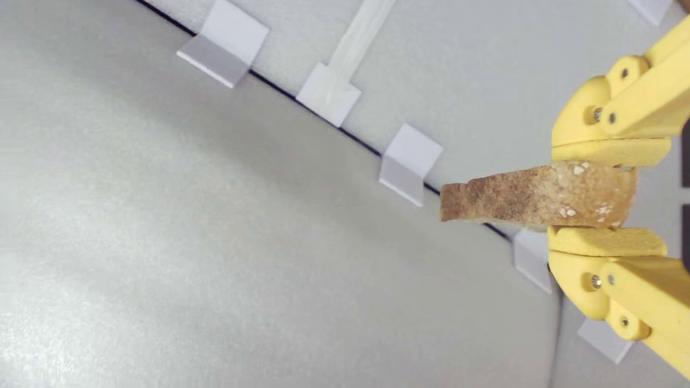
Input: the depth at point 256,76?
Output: 53.2 cm
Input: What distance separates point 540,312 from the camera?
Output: 54.9 cm
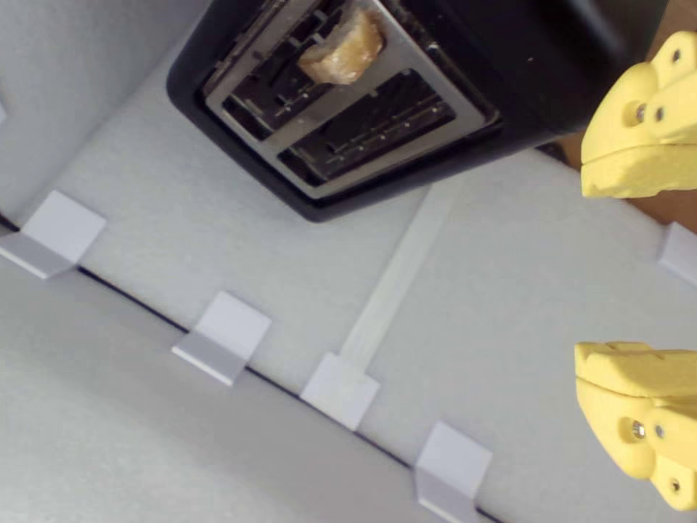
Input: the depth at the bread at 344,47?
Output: 34.7 cm
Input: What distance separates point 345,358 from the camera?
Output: 60.4 cm
